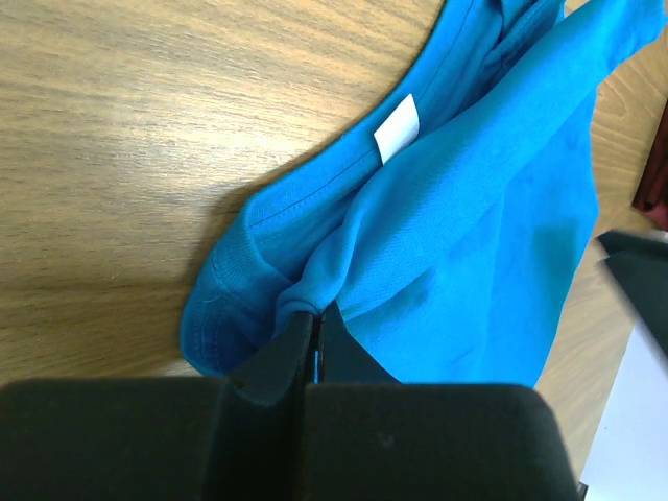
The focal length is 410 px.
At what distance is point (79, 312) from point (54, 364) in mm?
16

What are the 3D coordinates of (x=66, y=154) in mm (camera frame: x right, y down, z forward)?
(-66, -25, 99)

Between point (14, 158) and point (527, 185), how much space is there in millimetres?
236

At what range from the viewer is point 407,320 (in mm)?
170

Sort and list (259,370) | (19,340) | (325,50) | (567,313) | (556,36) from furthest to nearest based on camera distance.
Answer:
(567,313) → (556,36) → (325,50) → (19,340) → (259,370)

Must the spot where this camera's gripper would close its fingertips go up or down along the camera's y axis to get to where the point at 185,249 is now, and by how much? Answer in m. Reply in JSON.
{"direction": "up", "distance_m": 0.020}

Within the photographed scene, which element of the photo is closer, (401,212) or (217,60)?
(217,60)

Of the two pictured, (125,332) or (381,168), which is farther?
(381,168)

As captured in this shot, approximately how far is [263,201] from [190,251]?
1.09 inches

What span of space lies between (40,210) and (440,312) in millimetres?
151

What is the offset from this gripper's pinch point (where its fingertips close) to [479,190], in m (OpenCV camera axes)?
(0.060, -0.043, 0.003)

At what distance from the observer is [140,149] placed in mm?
109

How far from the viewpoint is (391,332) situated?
0.545 ft

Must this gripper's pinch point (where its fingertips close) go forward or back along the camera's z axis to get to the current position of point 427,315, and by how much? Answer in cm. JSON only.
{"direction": "forward", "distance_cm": 2.9}

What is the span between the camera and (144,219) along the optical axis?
11.5 centimetres

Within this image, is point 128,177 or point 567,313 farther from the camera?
point 567,313

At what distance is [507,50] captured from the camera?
7.34 inches

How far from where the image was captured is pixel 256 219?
0.439ft

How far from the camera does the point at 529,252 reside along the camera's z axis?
251mm

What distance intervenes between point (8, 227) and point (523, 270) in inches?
9.82

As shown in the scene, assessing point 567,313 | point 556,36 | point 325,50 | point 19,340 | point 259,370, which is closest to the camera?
point 259,370

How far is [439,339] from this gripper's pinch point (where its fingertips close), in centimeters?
7.2

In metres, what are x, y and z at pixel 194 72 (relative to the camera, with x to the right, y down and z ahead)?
(-0.039, -0.051, 0.113)

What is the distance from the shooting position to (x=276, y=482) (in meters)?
0.061

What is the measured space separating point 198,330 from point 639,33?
22.0 centimetres

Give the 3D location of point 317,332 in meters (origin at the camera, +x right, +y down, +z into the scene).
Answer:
(-0.005, 0.021, 0.111)

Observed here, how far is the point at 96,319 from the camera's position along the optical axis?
0.374 feet
